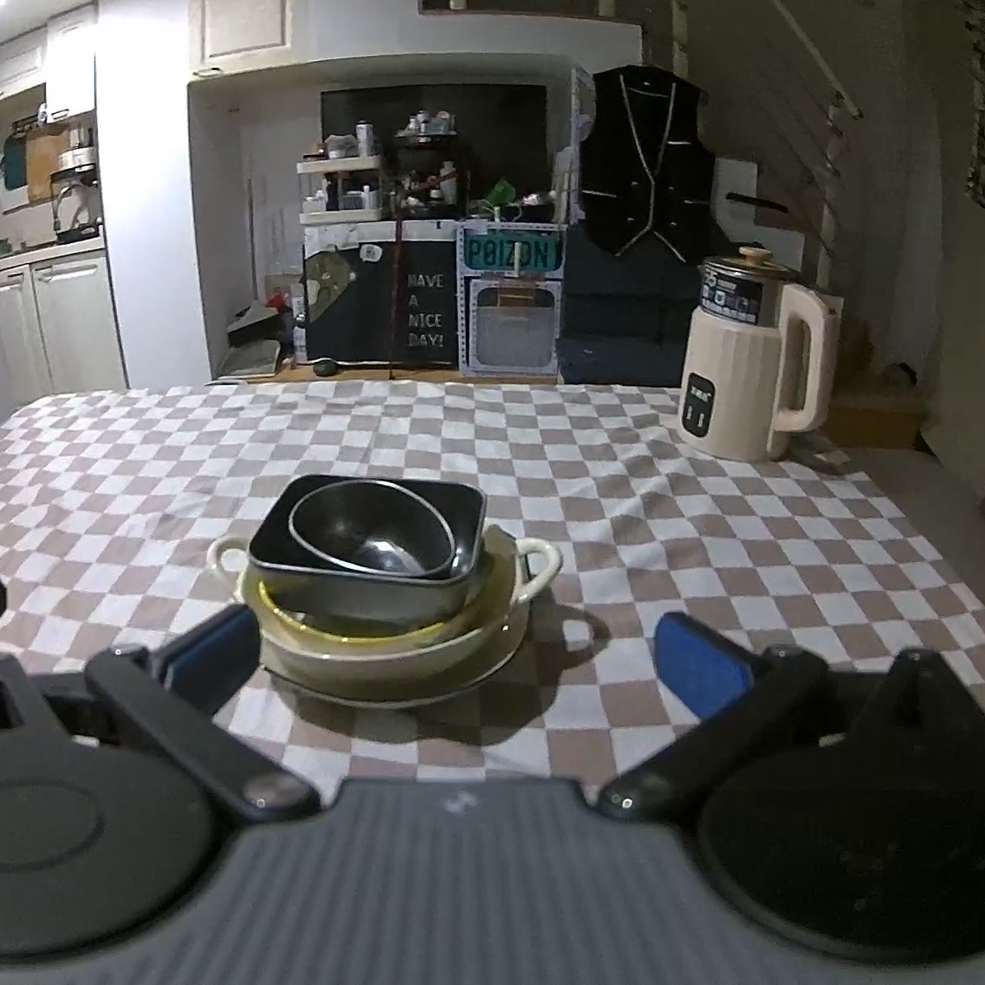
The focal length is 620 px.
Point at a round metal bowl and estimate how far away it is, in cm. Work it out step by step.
Pixel: (365, 525)
Edges: (288, 520), (453, 533)
Size in pixels = √((453 - 288)² + (533 - 520)²) = 166 px
Physical size ≈ 10.2 cm
Distance = focal length · physical size / size in pixels = 620 · 10.2 / 166 = 38.1 cm
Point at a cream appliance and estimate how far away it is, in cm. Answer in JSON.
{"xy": [758, 368], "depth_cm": 58.4}
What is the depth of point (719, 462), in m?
0.629
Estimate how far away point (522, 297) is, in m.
2.149
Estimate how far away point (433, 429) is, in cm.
70.4
